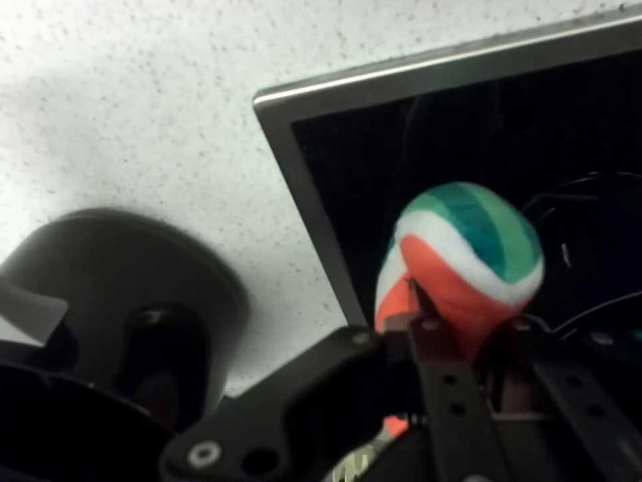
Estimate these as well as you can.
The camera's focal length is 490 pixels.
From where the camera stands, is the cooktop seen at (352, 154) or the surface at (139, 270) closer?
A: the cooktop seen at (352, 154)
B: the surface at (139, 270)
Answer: A: the cooktop seen at (352, 154)
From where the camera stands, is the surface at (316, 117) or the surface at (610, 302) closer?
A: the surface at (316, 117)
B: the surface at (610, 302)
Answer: A: the surface at (316, 117)
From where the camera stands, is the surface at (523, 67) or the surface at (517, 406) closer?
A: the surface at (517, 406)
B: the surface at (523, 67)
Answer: A: the surface at (517, 406)
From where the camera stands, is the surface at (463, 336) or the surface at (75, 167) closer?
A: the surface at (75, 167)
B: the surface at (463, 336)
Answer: B: the surface at (463, 336)
